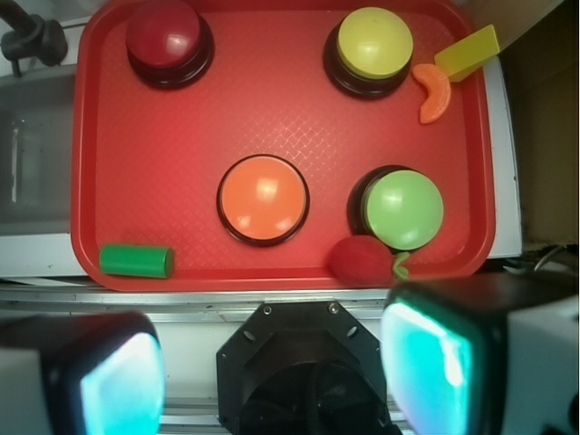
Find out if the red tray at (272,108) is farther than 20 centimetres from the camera yes
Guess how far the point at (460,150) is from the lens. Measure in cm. Depth: 29.4 centimetres.
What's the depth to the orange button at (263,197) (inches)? Around 10.1 inches.
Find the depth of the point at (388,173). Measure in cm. Maybe 26.5 centimetres.
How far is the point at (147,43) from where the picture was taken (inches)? 10.2 inches, roughly.
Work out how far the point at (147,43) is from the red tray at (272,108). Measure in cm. Roughly 12.7 centimetres.
